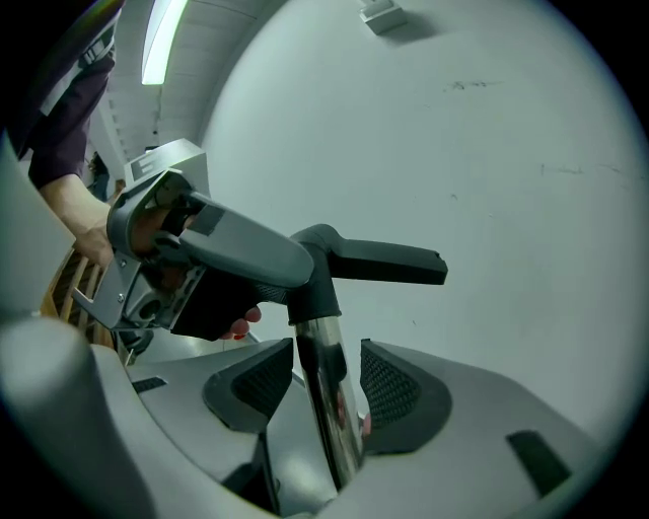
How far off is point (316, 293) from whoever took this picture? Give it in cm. about 9.9 centimeters
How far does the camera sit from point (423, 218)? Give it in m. about 0.228 meters
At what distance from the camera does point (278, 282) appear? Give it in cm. about 10.0 centimeters
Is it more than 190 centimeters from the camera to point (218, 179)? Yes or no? no
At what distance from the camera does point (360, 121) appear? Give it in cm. about 23.9 centimeters
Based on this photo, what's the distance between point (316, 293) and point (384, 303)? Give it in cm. about 27.3 centimeters
